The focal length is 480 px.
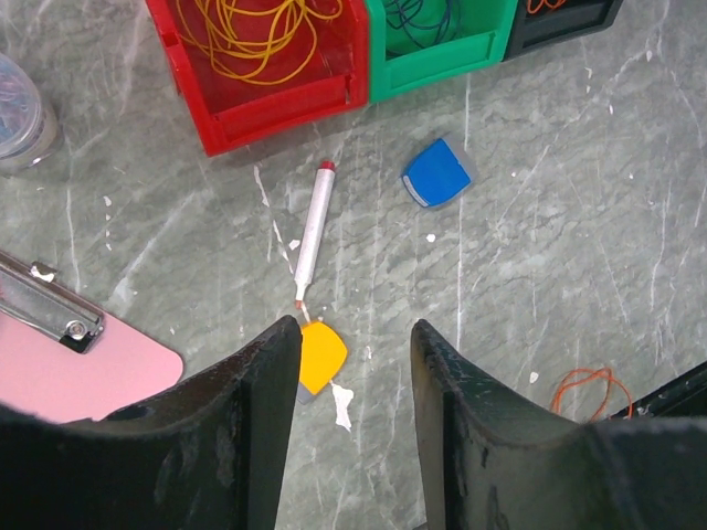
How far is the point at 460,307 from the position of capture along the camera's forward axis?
0.401m

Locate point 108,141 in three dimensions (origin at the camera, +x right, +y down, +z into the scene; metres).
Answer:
(-0.164, -0.083, 0.327)

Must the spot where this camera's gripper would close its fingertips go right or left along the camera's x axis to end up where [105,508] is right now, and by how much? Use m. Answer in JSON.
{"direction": "left", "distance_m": 0.024}

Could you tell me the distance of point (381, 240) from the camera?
0.381 m

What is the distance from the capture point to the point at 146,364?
1.089 ft

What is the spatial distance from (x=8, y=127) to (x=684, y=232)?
56.7cm

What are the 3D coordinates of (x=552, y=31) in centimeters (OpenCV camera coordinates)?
(16.3, -19.1, 38.0)

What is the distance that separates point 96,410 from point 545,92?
0.440 meters

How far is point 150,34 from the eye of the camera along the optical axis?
0.334 meters

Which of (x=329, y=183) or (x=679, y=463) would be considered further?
(x=329, y=183)

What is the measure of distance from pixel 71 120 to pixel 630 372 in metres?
0.517

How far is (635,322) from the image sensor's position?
45.4 centimetres

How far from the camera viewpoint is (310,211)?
0.359 metres

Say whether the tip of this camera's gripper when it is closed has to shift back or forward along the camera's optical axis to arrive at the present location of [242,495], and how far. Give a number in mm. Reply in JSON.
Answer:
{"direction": "back", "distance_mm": 69}

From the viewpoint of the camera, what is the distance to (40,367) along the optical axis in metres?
0.315

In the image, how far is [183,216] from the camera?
0.341m

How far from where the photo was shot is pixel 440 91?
0.394 m

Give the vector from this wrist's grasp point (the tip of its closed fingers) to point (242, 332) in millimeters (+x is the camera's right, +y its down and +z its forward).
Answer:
(-81, 31, 203)

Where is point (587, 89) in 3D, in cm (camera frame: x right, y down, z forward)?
(21.9, -16.4, 43.6)

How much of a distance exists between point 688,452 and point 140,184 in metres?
0.352

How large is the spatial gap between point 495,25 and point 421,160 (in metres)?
0.113

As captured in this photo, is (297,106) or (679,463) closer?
(679,463)

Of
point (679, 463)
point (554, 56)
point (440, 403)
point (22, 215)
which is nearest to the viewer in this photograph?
point (679, 463)

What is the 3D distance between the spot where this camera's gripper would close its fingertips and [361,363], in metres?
0.236

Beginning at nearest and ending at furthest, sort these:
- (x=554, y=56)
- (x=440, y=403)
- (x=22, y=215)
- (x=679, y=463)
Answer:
(x=679, y=463) < (x=440, y=403) < (x=22, y=215) < (x=554, y=56)

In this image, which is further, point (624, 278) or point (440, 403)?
point (624, 278)

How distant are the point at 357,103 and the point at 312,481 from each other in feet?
0.939
